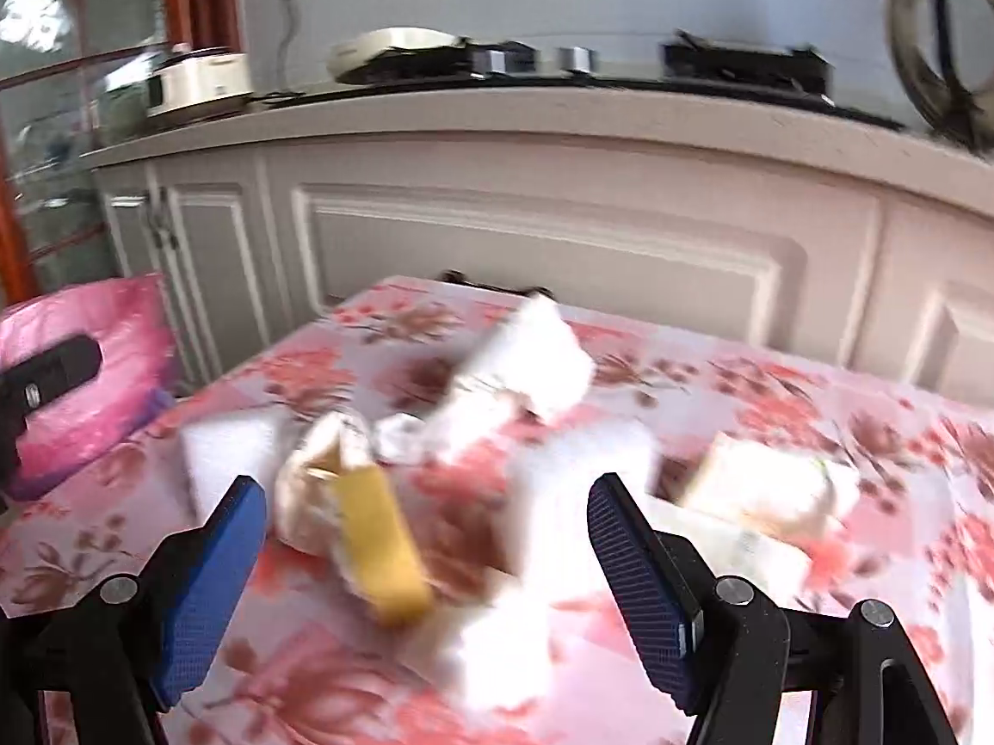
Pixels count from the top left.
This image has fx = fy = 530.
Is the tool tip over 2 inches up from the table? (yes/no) Yes
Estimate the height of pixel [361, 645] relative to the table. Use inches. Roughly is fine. 0
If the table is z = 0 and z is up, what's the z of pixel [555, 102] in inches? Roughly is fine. 8
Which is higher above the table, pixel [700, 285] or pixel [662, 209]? pixel [662, 209]
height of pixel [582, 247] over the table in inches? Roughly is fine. 2
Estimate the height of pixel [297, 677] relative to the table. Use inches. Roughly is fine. 0
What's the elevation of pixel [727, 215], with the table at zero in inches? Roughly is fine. 4
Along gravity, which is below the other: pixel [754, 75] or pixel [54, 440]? pixel [54, 440]
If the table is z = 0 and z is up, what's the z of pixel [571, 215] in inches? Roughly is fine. 3
